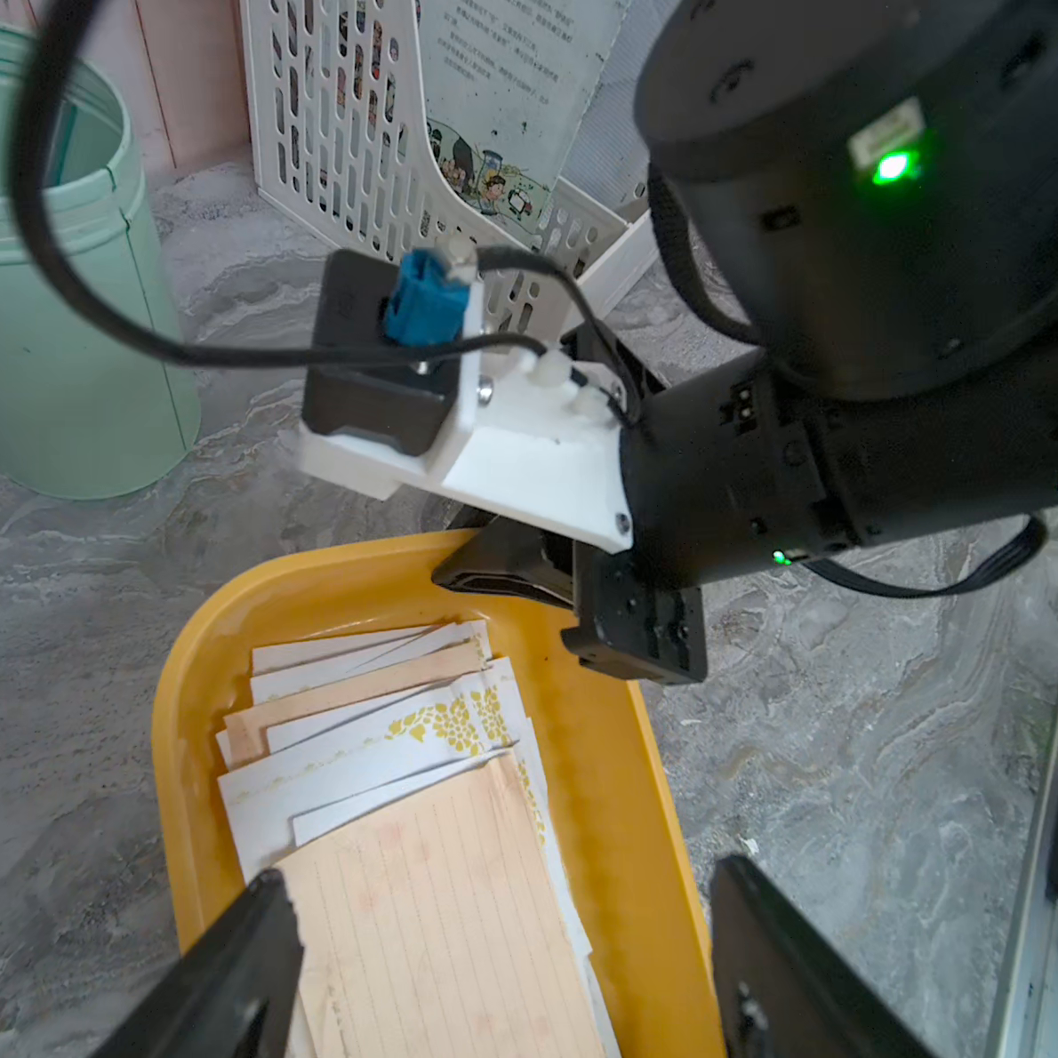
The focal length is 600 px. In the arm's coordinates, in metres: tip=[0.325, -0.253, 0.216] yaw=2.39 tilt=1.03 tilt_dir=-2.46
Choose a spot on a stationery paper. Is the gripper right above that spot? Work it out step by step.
Stationery paper: pixel (439, 975)
Where the gripper would land: (406, 916)
Offset right in the image ~ 0.016 m
Offset up in the image ~ -0.020 m
Image right, in the arm's axes = (cos(yaw), sin(yaw)) = (cos(2.39), sin(2.39)) = (-0.731, 0.683)
Image up, in the arm's axes = (-sin(yaw), cos(yaw)) = (-0.683, -0.731)
Move = offset right * image right + offset up * image up = 0.016 * (-0.731, 0.683) + (-0.020) * (-0.683, -0.731) = (0.002, 0.026) m
New position = tip + move = (0.325, -0.253) + (0.002, 0.026) = (0.327, -0.227) m
Length of the move = sqrt(0.002**2 + 0.026**2) = 0.026 m
Lined up (within 0.02 m)? 0.026 >= 0.02, so no
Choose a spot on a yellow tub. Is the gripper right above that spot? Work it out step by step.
Yellow tub: pixel (640, 961)
Where the gripper would land: (406, 916)
Offset right in the image ~ 0.096 m
Offset up in the image ~ -0.015 m
Image right, in the arm's axes = (cos(yaw), sin(yaw)) = (cos(2.39), sin(2.39)) = (-0.731, 0.683)
Image up, in the arm's axes = (-sin(yaw), cos(yaw)) = (-0.683, -0.731)
Move = offset right * image right + offset up * image up = 0.096 * (-0.731, 0.683) + (-0.015) * (-0.683, -0.731) = (-0.060, 0.077) m
New position = tip + move = (0.325, -0.253) + (-0.060, 0.077) = (0.265, -0.176) m
Length of the move = sqrt((-0.060)**2 + 0.077**2) = 0.098 m
Lined up (within 0.02 m)? 0.098 >= 0.02, so no
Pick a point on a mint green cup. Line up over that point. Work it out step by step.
Mint green cup: pixel (84, 416)
Where the gripper would land: (406, 916)
Offset right in the image ~ -0.160 m
Offset up in the image ~ 0.177 m
Image right, in the arm's axes = (cos(yaw), sin(yaw)) = (cos(2.39), sin(2.39)) = (-0.731, 0.683)
Image up, in the arm's axes = (-sin(yaw), cos(yaw)) = (-0.683, -0.731)
Move = offset right * image right + offset up * image up = -0.160 * (-0.731, 0.683) + 0.177 * (-0.683, -0.731) = (-0.004, -0.239) m
New position = tip + move = (0.325, -0.253) + (-0.004, -0.239) = (0.321, -0.492) m
Length of the move = sqrt((-0.004)**2 + (-0.239)**2) = 0.239 m
Lined up to begin with (within 0.02 m)? 0.239 >= 0.02, so no
